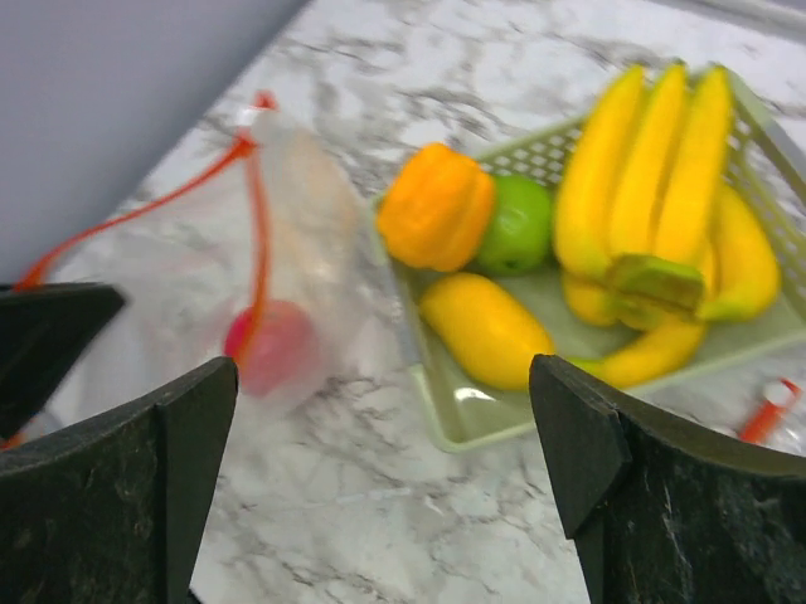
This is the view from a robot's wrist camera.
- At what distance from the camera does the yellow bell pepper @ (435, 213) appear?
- about 33.5 centimeters
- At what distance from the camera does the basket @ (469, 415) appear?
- about 39.1 centimeters
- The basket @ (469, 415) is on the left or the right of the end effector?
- right
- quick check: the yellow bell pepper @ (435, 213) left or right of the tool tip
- right
